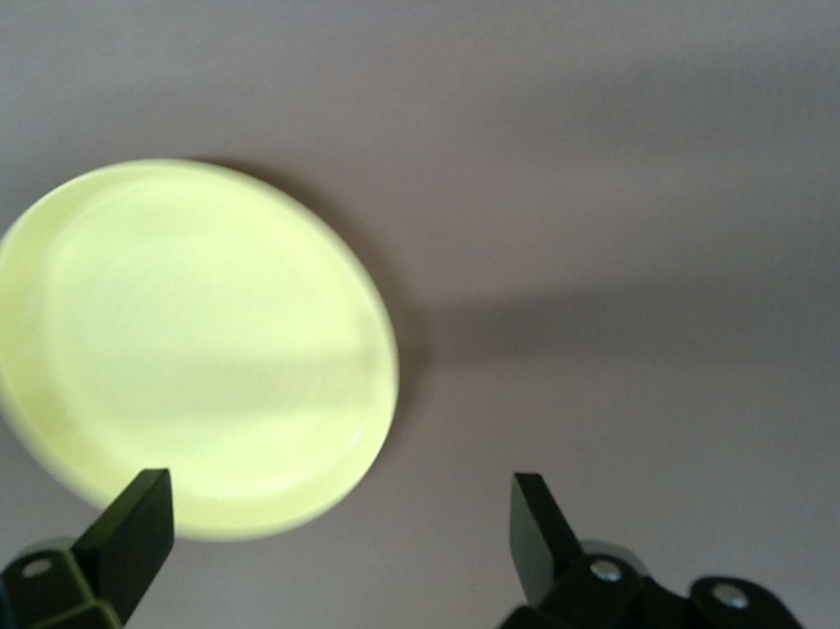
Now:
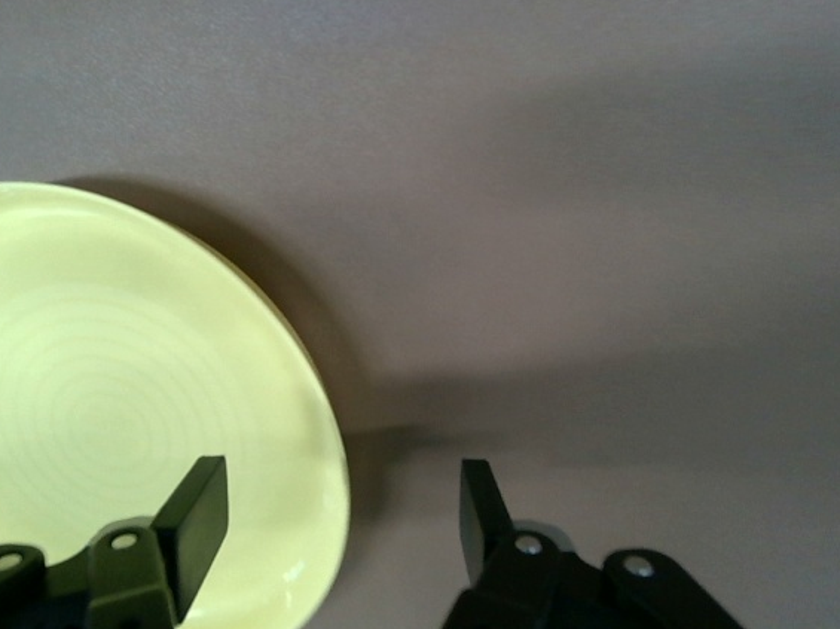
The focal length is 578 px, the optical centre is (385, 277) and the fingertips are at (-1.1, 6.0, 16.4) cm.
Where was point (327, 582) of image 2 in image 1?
[377, 453]
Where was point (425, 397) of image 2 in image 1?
[455, 316]
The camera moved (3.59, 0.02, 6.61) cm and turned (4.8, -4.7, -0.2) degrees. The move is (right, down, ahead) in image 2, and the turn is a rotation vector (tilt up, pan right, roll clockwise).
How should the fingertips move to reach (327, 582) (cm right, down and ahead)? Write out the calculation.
Match in image 1: (377, 453)
Lens distortion: small
Corrected for the turn = (377, 453) rotated by (-4.8, 4.7, 0.2) degrees = (424, 508)
Disparity in x = 424 - 327 = 97 px
Pixels from centre = 424 - 385 = 39 px
Depth = (focal length * move right - pixels from centre * move ahead) / disparity = (578 * 3.59 - 39 * 6.61) / 97 = (2075.02 - 257.79) / 97 = 1817.23 / 97 = 18.7 cm
Right of the camera = (x - centre x) * depth / focal length = (327 - 385) * 18.7 / 578 = -1.9 cm
Down from the camera = (y - centre y) * depth / focal length = (582 - 277) * 18.7 / 578 = 9.9 cm
From the fingertips = (right, down, depth) - fingertips = (-1.9, 9.9, 18.7) - (-1.1, 6.0, 16.4) = (-0.8, 3.9, 2.3) cm
Between the fingers? no
